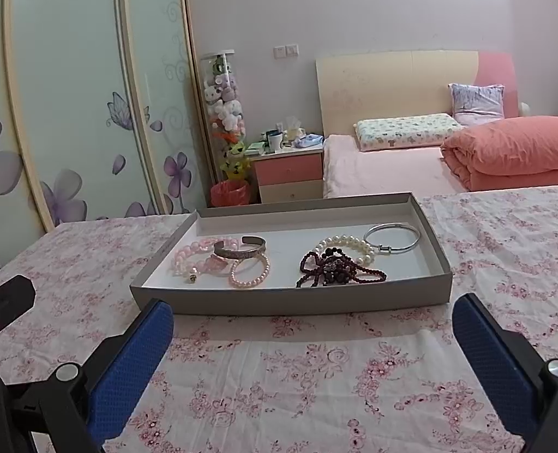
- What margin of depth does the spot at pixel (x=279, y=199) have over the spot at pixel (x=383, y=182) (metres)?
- 0.80 m
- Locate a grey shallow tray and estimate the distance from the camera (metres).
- (x=293, y=301), 0.30 m
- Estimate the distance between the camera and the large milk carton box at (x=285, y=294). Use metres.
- not visible
